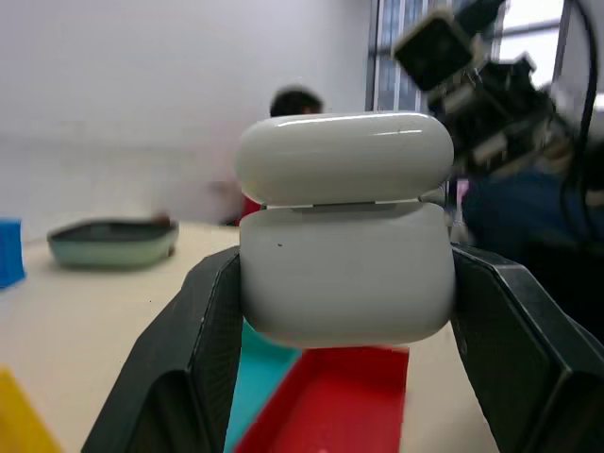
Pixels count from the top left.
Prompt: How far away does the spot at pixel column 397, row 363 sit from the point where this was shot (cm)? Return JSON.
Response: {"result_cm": 30.3}

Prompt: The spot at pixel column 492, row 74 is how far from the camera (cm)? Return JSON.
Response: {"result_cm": 22.8}

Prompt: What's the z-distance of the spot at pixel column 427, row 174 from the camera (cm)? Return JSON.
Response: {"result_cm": 8.4}

